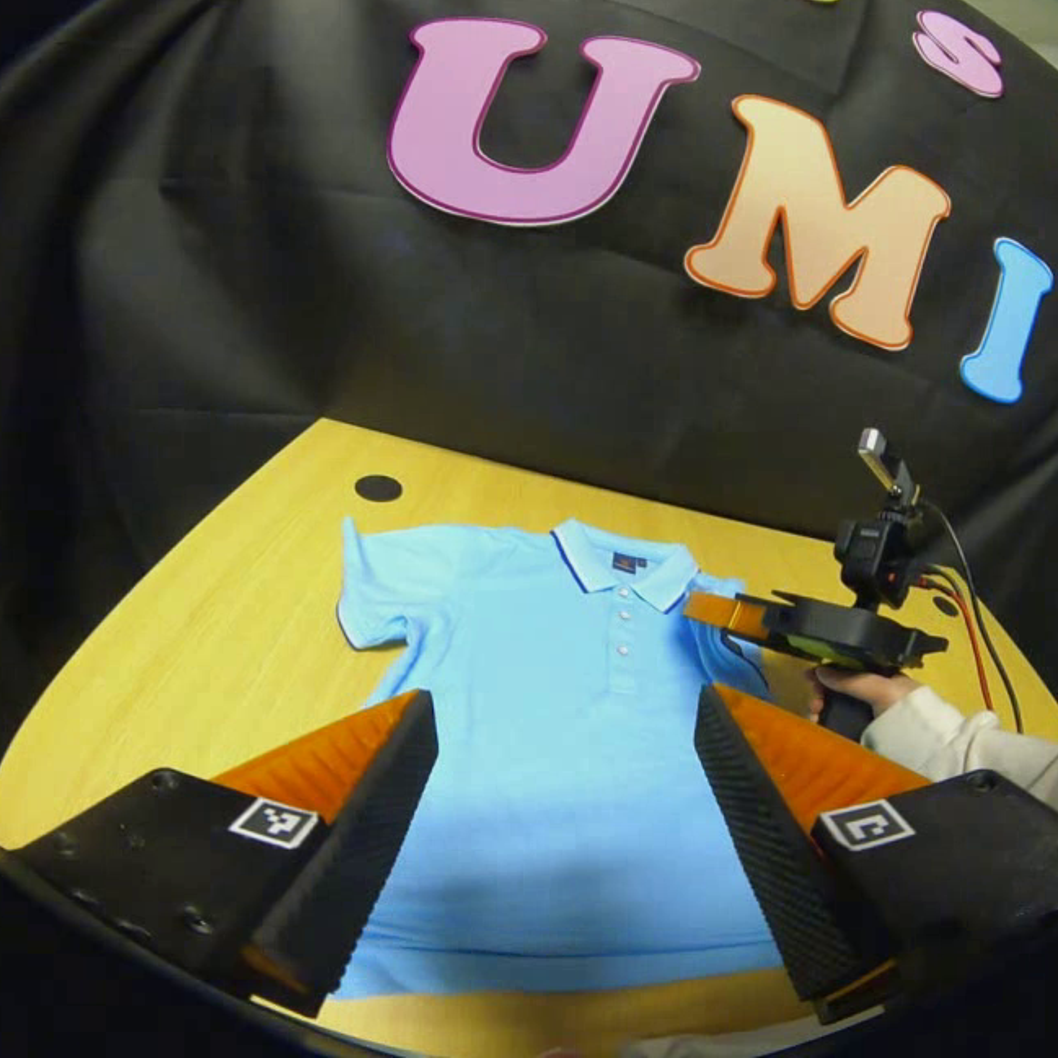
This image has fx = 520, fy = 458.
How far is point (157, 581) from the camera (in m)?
0.31
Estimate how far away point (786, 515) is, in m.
0.68
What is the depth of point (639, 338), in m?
0.55
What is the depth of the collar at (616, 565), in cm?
54.0
